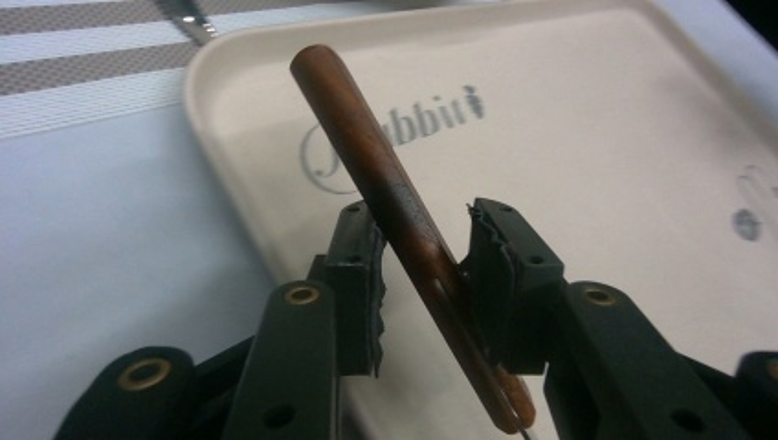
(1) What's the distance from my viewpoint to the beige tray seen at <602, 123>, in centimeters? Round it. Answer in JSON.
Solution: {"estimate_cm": 23}
